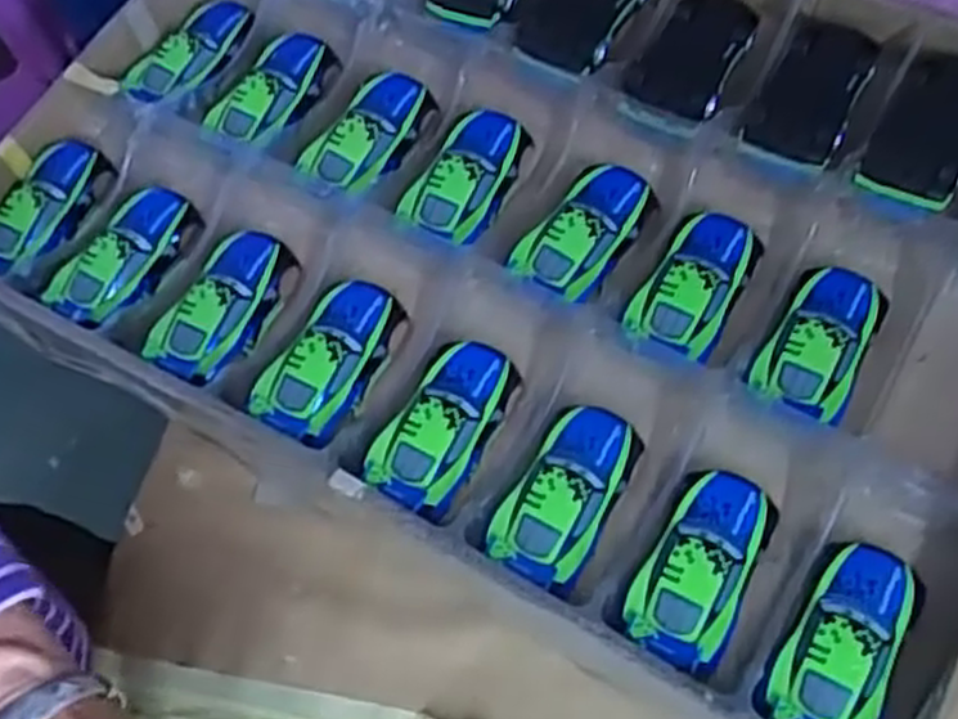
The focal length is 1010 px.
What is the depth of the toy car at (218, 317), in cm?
61.7
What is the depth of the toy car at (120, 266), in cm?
64.3
